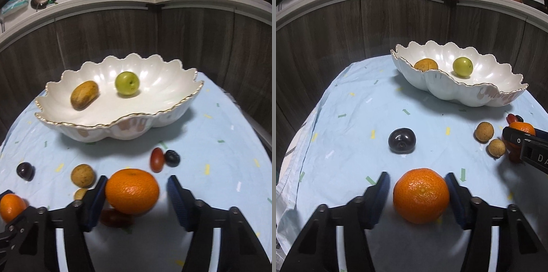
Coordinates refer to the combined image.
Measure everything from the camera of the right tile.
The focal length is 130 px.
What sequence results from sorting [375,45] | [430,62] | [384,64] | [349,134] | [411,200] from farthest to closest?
[375,45]
[384,64]
[430,62]
[349,134]
[411,200]

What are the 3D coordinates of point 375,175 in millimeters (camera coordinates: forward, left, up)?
(126, 38, -40)

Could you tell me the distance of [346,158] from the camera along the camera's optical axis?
13.7 centimetres

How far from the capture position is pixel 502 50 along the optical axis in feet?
1.15

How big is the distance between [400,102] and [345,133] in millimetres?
98

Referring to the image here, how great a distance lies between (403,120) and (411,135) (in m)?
0.05

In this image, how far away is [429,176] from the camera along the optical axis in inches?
3.59

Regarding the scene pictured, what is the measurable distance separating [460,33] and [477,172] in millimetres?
661

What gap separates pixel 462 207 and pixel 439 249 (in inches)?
2.06

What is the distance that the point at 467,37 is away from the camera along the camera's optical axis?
0.45 meters

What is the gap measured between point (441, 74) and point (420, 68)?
0.364 feet

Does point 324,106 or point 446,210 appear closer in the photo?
point 446,210

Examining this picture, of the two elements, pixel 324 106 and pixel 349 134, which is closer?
pixel 349 134

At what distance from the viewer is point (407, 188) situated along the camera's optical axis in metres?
0.09

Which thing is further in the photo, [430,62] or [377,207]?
[430,62]

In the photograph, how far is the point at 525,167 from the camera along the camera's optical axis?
124 mm

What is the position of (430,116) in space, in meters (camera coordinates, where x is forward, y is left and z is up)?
(0.184, -0.027, 0.027)

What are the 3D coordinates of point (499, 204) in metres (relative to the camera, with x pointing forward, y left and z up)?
(0.099, -0.091, -0.071)

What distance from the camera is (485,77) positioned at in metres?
0.28

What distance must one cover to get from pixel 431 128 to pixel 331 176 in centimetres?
13.7

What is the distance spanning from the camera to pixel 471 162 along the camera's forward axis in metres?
0.14

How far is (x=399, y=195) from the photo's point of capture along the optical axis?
8.4cm

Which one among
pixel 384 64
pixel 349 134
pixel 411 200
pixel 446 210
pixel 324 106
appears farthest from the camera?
pixel 384 64
